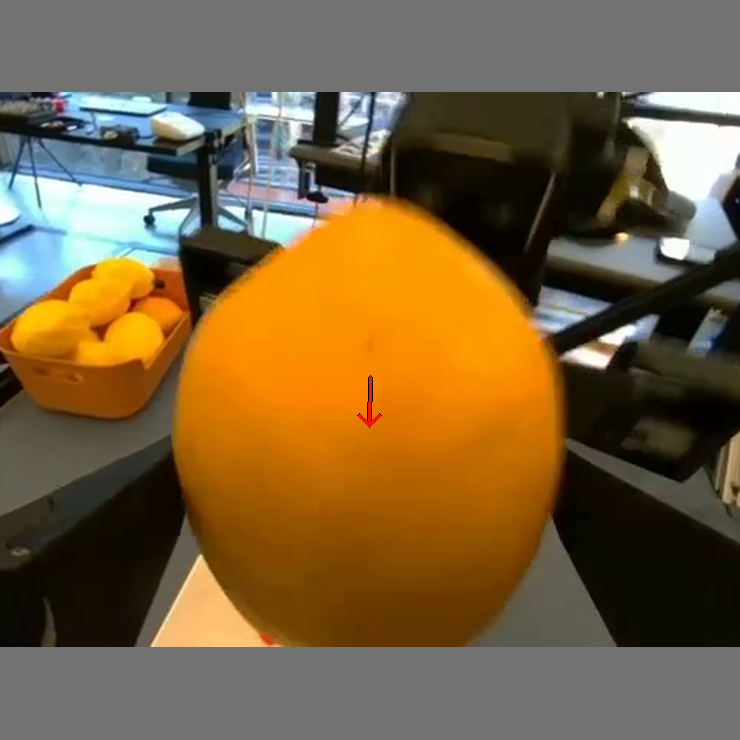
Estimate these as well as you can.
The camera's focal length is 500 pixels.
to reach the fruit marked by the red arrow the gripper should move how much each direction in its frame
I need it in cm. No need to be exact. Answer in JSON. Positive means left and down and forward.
{"left_cm": 0, "down_cm": -2, "forward_cm": -3}
